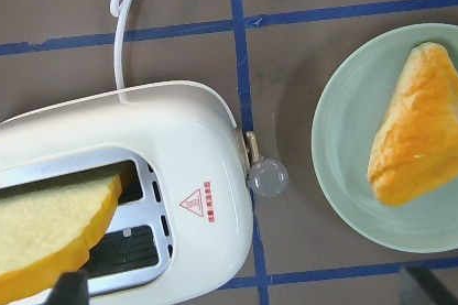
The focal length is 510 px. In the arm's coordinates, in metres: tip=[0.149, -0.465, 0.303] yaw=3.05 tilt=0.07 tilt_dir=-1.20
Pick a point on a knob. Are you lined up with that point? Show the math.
Knob: at (269, 177)
Where the gripper would land: (231, 184)
Error right in the image ≈ 0.024 m
Error up in the image ≈ 0.001 m
Image right, in the arm's axes = (cos(yaw), sin(yaw)) = (cos(3.05), sin(3.05)) = (-0.996, 0.091)
Image up, in the arm's axes = (-sin(yaw), cos(yaw)) = (-0.091, -0.996)
Move = error right * image right + error up * image up = 0.024 * (-0.996, 0.091) + 0.001 * (-0.091, -0.996) = (-0.024, 0.001) m
Goal = tip + move = (0.149, -0.465) + (-0.024, 0.001) = (0.125, -0.464) m
Length of the move = sqrt((-0.024)^2 + 0.001^2) = 0.024 m
Lined up (within 0.02 m)? 0.024 >= 0.02, so no
